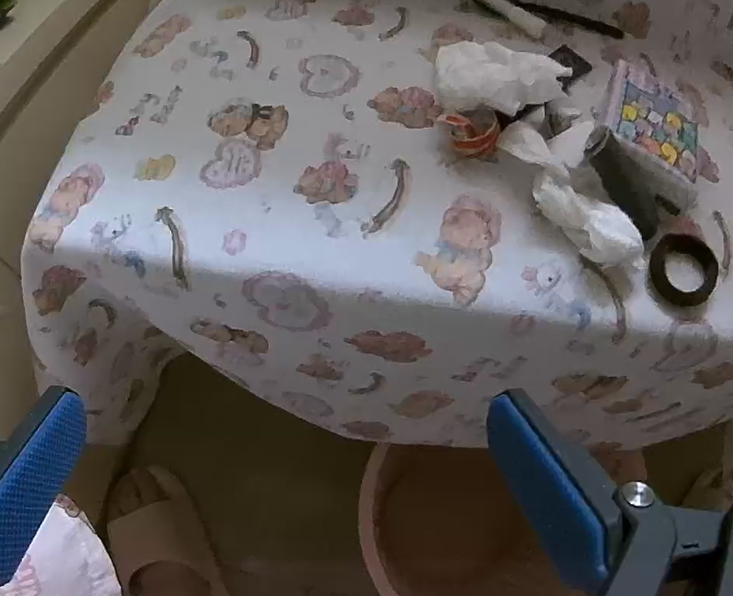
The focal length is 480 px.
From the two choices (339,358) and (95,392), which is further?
(95,392)

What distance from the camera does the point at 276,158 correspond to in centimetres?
19.2

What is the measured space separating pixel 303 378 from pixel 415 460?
1.102 feet

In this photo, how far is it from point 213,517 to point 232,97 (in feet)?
1.56

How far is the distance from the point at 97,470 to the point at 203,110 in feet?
1.37

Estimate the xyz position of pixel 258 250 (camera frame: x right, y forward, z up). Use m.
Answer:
(-0.040, 0.170, 0.017)

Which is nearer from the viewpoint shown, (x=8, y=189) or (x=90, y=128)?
(x=90, y=128)

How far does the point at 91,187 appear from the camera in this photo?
0.18 metres

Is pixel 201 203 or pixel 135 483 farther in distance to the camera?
pixel 135 483

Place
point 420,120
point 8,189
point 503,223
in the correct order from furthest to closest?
point 8,189
point 420,120
point 503,223

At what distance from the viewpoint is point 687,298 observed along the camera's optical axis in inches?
6.53

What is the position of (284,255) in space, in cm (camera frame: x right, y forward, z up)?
(-3.0, 17.0, 1.5)

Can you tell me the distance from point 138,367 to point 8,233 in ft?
0.48

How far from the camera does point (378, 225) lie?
0.586ft

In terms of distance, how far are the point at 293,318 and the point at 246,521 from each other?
42.4 centimetres

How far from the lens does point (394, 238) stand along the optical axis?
17.7 centimetres

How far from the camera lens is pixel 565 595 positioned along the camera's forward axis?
33.0 centimetres

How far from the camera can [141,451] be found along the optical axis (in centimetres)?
52.5

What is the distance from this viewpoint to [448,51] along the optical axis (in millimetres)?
217

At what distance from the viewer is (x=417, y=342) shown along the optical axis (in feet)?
0.61

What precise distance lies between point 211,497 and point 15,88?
1.565 ft

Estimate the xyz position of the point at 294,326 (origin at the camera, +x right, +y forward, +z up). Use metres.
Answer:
(-0.028, 0.188, -0.012)

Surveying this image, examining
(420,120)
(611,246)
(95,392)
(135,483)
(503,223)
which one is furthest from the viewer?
(135,483)
